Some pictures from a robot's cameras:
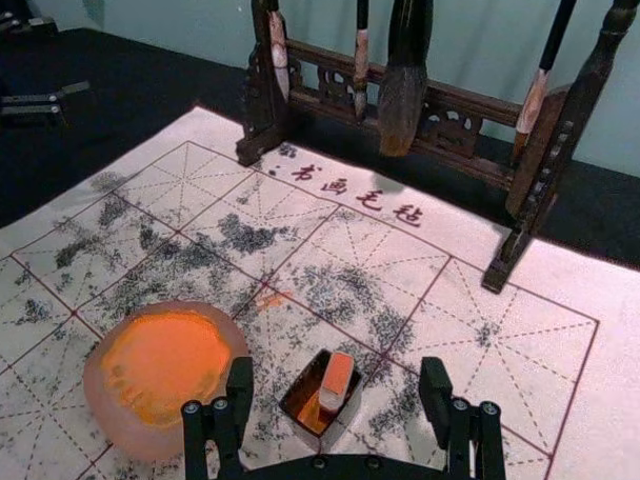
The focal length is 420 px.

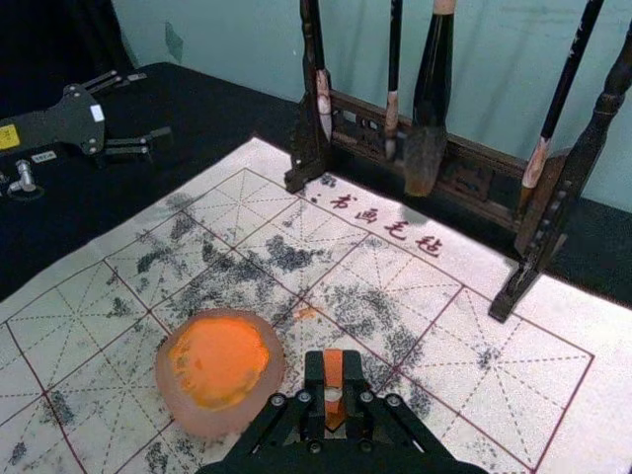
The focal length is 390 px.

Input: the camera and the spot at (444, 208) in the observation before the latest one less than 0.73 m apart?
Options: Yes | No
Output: Yes
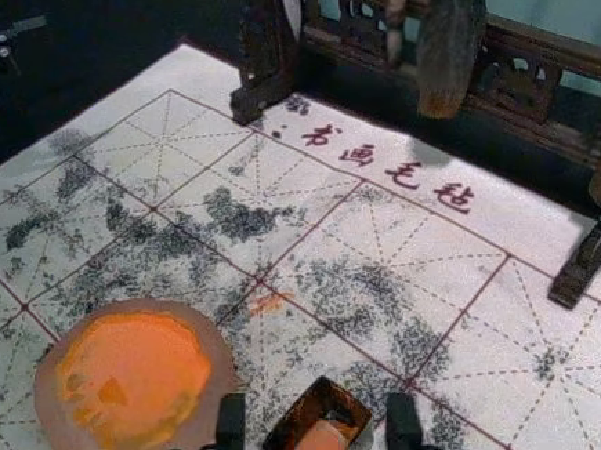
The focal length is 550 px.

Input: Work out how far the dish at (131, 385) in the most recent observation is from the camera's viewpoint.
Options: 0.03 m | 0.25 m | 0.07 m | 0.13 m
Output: 0.25 m
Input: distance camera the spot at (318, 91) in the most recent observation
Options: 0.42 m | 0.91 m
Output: 0.42 m
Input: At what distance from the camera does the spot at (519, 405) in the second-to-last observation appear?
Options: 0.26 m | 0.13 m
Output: 0.26 m
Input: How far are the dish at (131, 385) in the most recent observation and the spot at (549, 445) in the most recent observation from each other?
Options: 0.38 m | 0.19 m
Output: 0.19 m
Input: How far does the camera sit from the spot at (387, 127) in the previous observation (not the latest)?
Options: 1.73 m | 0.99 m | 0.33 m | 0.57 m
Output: 0.33 m
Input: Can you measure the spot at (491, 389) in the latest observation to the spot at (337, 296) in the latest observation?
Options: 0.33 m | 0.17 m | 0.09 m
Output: 0.09 m
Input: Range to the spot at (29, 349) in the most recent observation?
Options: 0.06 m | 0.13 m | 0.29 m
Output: 0.29 m
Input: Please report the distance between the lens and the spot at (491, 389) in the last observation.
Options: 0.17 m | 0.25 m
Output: 0.25 m
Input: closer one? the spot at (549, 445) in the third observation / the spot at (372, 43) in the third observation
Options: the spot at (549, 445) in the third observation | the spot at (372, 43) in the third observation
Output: the spot at (549, 445) in the third observation
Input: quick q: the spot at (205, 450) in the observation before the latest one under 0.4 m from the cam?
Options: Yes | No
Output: Yes
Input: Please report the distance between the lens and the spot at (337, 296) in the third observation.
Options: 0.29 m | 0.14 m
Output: 0.29 m
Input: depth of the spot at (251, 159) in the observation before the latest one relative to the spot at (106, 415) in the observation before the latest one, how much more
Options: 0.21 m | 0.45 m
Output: 0.21 m
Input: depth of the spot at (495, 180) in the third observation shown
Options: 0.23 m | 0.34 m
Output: 0.34 m
